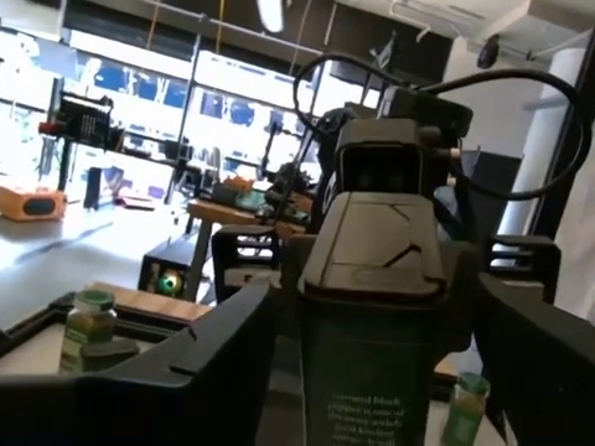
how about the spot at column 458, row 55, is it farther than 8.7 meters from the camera No.
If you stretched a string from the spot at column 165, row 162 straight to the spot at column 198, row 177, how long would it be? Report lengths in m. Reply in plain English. approx 0.37 meters
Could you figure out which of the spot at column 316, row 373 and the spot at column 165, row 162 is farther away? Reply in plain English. Farther: the spot at column 165, row 162
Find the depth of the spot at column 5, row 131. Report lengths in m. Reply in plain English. Depth: 4.14 meters.
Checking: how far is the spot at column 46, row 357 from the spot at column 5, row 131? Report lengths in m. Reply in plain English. 4.46 meters
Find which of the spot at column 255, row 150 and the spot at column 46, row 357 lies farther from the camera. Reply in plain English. The spot at column 255, row 150, by depth.
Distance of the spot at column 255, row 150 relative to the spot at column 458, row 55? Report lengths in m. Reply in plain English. About 2.53 meters, straight-line.
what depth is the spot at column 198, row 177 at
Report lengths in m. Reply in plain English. Estimated at 4.28 meters.
